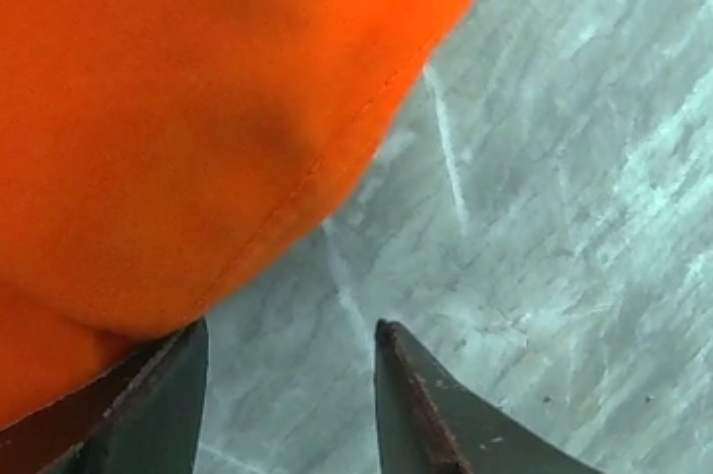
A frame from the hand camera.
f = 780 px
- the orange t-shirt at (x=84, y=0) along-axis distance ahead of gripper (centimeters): 1.0
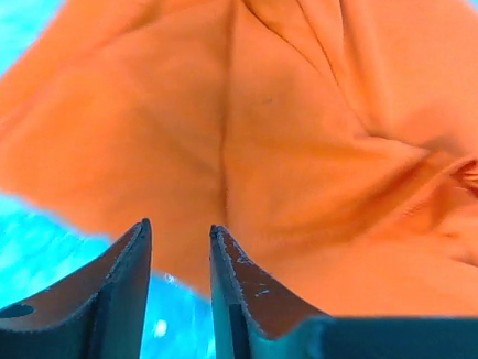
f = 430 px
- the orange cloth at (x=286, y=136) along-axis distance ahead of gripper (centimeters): 6.9
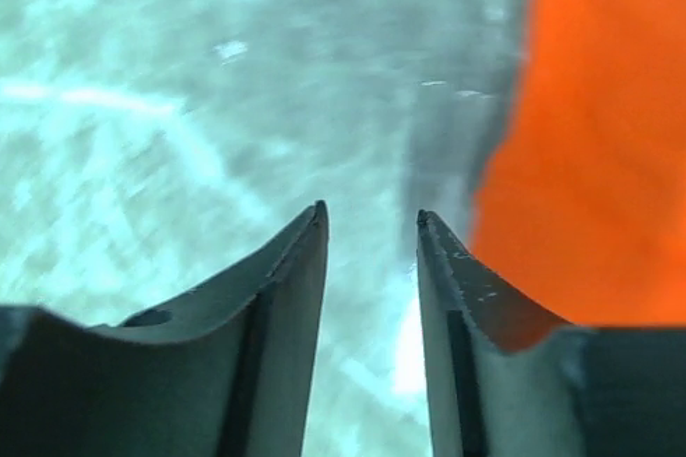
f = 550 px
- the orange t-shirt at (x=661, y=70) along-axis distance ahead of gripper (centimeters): 6.3
